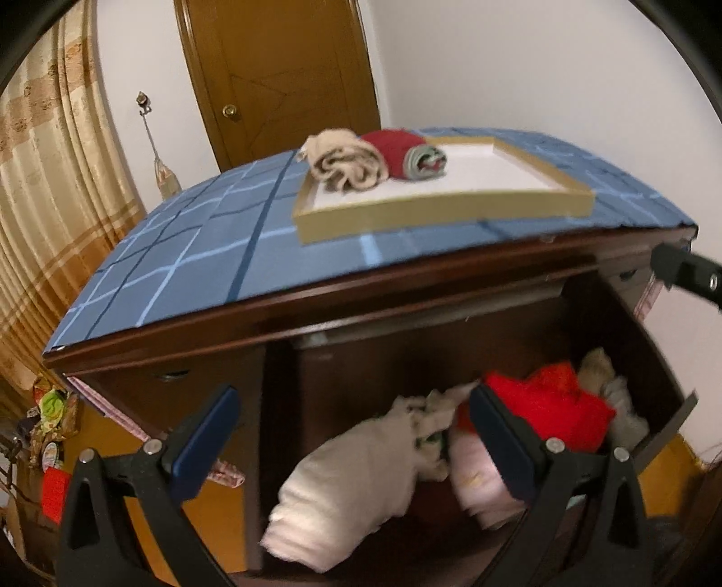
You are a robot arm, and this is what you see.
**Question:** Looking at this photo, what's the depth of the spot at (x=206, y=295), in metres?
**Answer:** About 0.210m

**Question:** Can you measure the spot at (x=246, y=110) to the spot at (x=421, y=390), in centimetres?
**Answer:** About 140.7cm

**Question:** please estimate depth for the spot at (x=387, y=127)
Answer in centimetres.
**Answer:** About 136.5cm

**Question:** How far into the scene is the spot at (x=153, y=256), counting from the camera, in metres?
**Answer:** About 0.314m

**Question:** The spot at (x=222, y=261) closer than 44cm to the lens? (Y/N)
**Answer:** Y

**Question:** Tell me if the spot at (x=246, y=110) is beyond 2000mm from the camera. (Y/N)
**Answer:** N

